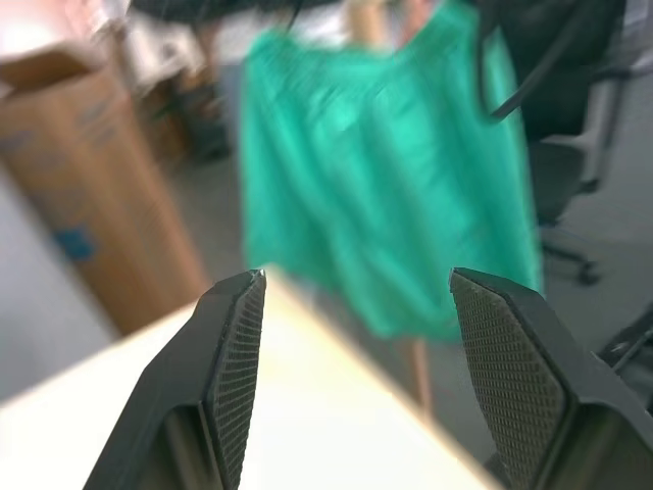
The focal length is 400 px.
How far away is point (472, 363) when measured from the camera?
0.093m

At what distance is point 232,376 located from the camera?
71 mm

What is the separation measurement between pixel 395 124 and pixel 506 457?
13.43 inches

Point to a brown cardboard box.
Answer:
[97, 194]

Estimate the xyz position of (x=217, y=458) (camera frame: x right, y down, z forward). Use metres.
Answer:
(-0.018, 0.034, 0.064)

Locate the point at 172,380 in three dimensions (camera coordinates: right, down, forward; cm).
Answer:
(-2.5, 2.1, 6.3)

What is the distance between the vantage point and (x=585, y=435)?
6.0cm

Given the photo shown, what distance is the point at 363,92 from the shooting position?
0.385 meters

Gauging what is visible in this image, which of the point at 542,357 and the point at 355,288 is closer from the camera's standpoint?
the point at 542,357

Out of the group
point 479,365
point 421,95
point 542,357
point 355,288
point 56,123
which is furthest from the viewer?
point 56,123

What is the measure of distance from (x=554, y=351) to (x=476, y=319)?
0.026 meters

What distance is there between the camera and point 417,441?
0.232 metres

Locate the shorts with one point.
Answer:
[383, 194]

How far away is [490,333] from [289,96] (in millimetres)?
395

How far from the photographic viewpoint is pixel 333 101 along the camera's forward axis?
15.74 inches

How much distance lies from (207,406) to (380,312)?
0.471m

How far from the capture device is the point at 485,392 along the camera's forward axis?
0.086 metres

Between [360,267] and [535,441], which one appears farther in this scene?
[360,267]

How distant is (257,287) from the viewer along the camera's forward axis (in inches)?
3.75
